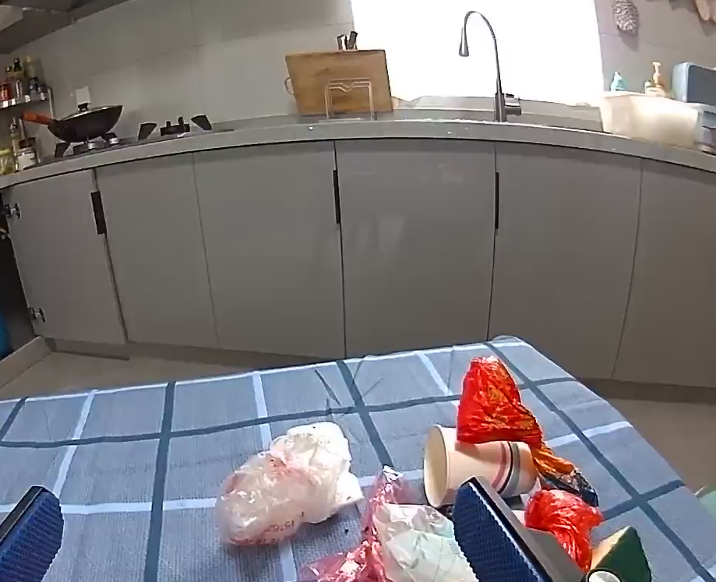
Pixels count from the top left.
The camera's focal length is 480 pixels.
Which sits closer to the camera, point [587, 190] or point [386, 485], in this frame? I'd say point [386, 485].
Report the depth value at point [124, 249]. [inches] Point [124, 249] sits about 58.1 inches away.
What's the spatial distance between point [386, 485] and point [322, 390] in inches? Close to 7.8 inches.
